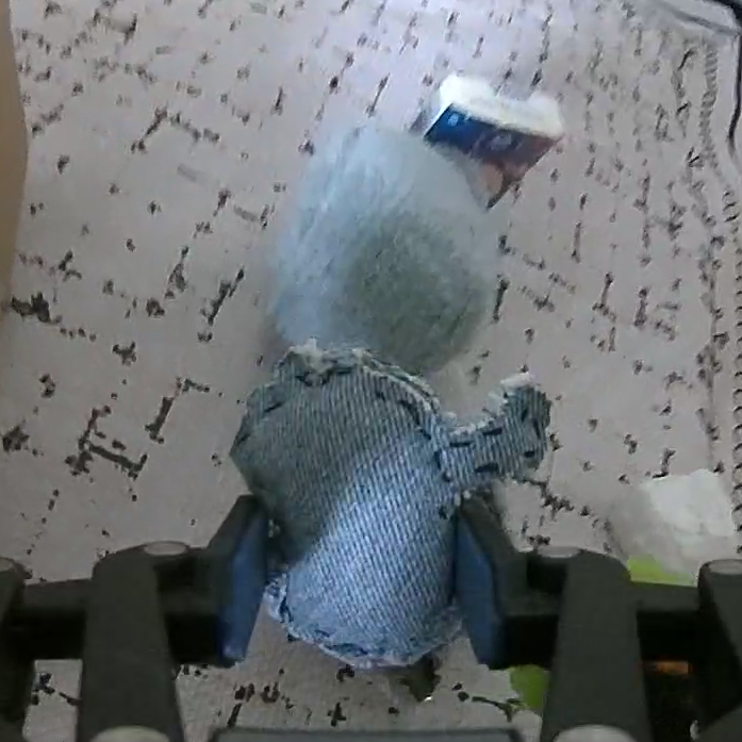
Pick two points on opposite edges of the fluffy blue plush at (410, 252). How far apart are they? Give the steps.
Real span: about 6.5 cm
Opposite edges: (287, 222), (494, 273)
Span in the image = sqrt((494 - 287)^2 + (273 - 222)^2) = 213 px
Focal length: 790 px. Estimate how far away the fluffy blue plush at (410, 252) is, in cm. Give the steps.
Distance from the camera = focal length * real span / span in the image = 790 * 6.5 / 213 = 24.1 cm
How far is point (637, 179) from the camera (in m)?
0.43
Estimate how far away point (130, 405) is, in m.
0.24
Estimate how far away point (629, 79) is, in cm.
50.8
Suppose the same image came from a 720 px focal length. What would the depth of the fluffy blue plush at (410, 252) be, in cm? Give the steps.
Distance from the camera = focal length * real span / span in the image = 720 * 6.5 / 213 = 22.0 cm
